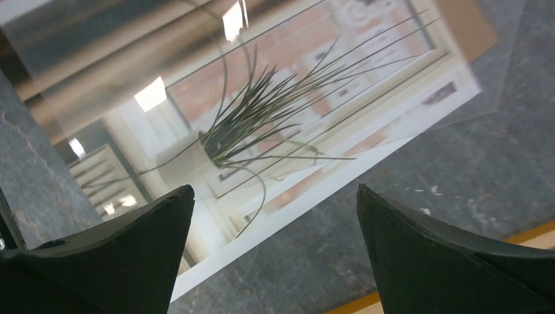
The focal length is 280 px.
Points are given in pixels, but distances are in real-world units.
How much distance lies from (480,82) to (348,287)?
0.865 feet

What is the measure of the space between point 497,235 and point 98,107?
0.414m

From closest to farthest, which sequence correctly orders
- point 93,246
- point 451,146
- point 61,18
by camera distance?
1. point 93,246
2. point 61,18
3. point 451,146

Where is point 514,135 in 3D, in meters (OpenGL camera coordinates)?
(0.263, 0.025, -0.308)

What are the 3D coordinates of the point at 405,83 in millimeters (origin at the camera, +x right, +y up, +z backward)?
(135, 78, -293)

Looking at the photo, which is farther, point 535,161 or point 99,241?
point 535,161

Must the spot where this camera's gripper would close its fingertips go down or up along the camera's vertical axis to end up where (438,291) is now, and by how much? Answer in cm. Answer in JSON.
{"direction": "down", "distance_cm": 1.8}

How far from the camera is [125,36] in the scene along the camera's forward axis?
9.93 inches

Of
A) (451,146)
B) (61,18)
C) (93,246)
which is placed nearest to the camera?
(93,246)

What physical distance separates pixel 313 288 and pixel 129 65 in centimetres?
26.9

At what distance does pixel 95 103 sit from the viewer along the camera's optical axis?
24.9 cm

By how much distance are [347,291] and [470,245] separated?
232 millimetres

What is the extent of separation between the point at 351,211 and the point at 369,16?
200mm

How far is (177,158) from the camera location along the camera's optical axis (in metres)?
0.257

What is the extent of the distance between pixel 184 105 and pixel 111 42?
8.4 cm

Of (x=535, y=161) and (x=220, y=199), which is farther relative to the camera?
(x=535, y=161)

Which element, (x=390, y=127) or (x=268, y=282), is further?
(x=390, y=127)

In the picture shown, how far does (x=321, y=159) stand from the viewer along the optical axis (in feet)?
0.910

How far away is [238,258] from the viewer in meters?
0.266

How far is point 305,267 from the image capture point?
10.69 inches

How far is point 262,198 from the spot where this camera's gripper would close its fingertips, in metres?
0.121

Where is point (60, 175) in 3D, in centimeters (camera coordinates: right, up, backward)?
(-19.7, -1.6, -25.5)

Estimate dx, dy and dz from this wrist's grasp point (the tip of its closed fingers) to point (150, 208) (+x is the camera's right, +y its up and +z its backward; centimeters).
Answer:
(-4.6, -0.2, 4.2)

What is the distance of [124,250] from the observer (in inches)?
3.27

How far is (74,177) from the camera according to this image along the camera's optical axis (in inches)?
9.67

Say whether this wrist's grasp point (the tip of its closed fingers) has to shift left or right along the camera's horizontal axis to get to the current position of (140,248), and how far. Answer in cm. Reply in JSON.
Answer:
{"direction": "left", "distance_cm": 4.4}

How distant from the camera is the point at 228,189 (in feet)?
0.865
